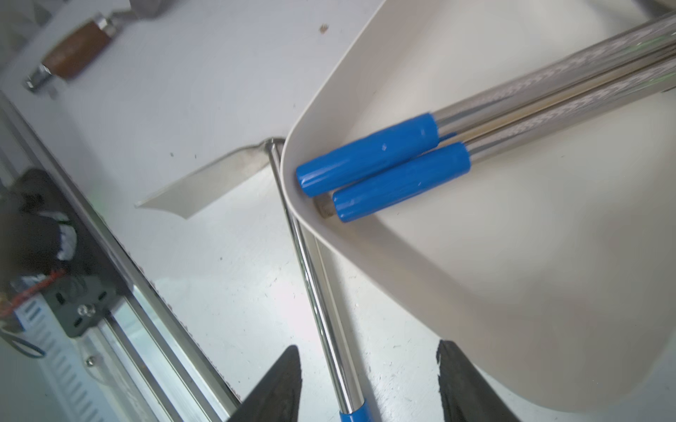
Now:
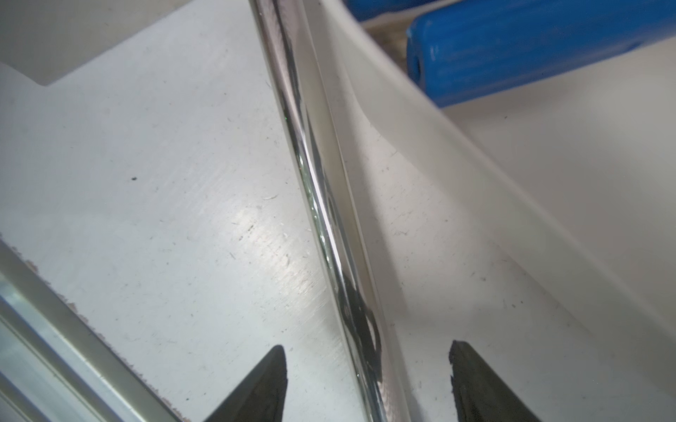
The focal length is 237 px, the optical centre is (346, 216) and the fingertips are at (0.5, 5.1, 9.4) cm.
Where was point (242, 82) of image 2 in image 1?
[272, 208]
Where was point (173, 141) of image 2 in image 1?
[240, 238]
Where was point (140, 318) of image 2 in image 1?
[218, 333]
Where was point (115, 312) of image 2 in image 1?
[206, 330]
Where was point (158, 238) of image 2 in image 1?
[230, 288]
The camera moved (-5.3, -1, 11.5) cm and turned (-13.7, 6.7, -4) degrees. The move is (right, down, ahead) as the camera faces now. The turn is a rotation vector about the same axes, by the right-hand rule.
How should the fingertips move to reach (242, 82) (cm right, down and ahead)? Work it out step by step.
Same point in image 1: (272, 208)
Lens distortion: small, but non-square pixels can throw off triangulation
Estimated depth ≈ 12.2 cm
Right of the camera ≈ -5.4 cm
Down from the camera ≈ -6.5 cm
From the fingertips = (right, down, depth) - fingertips = (-5.4, -6.5, 12.2) - (0.5, 5.1, 9.4) = (-5.9, -11.6, 2.8) cm
Between the fingers? no
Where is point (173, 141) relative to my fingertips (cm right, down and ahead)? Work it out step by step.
Same point in image 1: (240, 238)
Lens distortion: small
Corrected for the turn = (240, 238) rotated by (13.7, -6.7, 4) degrees = (204, 171)
Shift in x = 204 - 173 = 31 px
Pixels from centre = 204 - 346 = -142 px
Depth = (focal length · move right - pixels from centre · move ahead) / shift = (237 · (-5.3) - (-142) · 11.5) / 31 = (-1256.1 - (-1633)) / 31 = 376.9 / 31 = 12.2 cm
Right of the camera ≈ -8.9 cm
Down from the camera ≈ -3.7 cm
From the fingertips = (right, down, depth) - fingertips = (-8.9, -3.7, 12.2) - (0.5, 5.1, 9.4) = (-9.4, -8.8, 2.8) cm
Between the fingers? no
